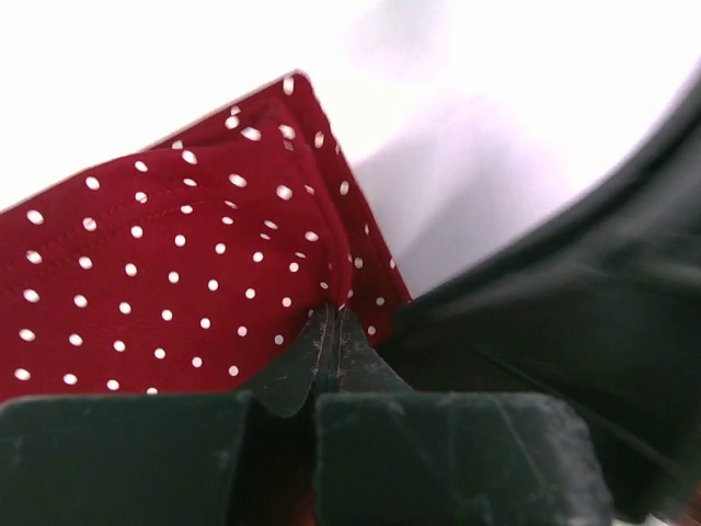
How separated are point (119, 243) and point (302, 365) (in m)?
0.070

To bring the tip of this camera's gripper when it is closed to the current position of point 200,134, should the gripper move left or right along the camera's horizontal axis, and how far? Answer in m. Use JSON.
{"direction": "left", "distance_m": 0.038}

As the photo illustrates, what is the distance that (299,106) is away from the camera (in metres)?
0.129

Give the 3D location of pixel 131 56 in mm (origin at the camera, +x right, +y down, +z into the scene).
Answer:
(-62, -60, 119)

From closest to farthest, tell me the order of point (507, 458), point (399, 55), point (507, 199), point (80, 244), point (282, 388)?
point (507, 458) < point (282, 388) < point (80, 244) < point (399, 55) < point (507, 199)

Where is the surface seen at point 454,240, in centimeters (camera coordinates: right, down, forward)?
(3.8, -1.1, 16.4)

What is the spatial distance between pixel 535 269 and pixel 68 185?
0.124m

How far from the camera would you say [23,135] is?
11.5 centimetres

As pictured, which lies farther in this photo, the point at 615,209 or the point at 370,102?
the point at 370,102

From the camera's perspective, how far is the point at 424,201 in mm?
157

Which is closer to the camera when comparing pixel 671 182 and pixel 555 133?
pixel 671 182

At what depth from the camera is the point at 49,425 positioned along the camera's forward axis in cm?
3.2

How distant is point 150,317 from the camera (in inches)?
5.11

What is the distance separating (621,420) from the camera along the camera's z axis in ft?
0.293

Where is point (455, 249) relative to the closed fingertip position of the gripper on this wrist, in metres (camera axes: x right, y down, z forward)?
(0.045, -0.024, 0.016)

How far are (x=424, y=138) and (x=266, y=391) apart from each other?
0.109 meters

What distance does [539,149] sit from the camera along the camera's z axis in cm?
16.9

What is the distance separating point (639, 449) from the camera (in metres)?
0.087

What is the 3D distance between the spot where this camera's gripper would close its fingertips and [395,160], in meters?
0.058

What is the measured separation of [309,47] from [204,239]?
2.69 inches

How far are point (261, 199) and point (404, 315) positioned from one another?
56 millimetres

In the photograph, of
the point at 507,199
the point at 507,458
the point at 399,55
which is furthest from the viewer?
the point at 507,199

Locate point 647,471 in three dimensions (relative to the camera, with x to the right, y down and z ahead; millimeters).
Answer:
(61, 42, 88)

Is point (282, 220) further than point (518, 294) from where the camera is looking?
Yes

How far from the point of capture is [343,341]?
0.109 meters

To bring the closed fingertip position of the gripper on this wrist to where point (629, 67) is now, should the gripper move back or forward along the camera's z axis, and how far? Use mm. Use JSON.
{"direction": "forward", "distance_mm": 25}

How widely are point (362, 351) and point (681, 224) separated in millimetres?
67
